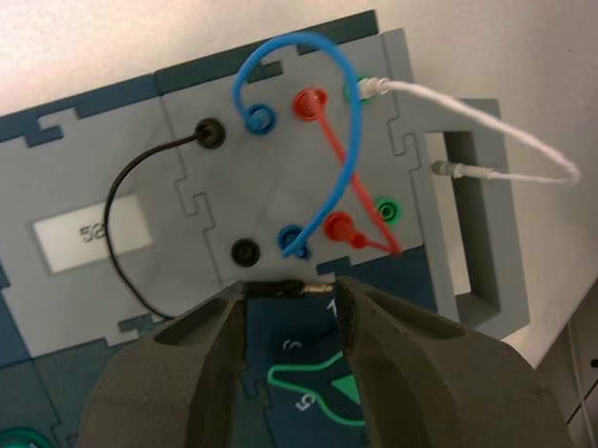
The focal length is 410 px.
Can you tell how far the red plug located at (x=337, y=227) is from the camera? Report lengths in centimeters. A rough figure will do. roughly 19 cm
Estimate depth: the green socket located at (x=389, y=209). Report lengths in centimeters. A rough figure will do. roughly 19 cm
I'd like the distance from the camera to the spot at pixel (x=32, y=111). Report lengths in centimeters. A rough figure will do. roughly 16 cm
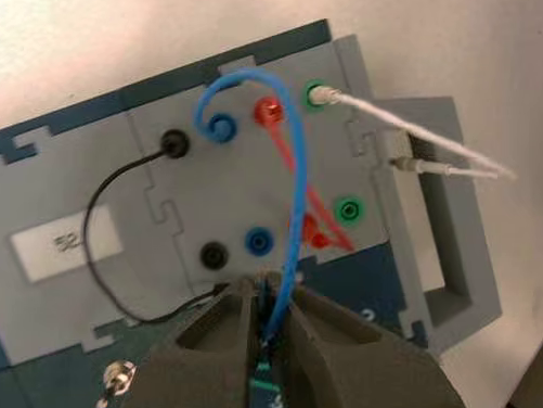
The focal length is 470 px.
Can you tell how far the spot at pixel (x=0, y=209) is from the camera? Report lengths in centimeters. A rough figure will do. roughly 21 cm
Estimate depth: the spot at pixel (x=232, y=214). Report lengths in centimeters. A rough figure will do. roughly 22 cm
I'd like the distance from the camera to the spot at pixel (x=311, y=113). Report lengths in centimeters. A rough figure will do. roughly 22 cm
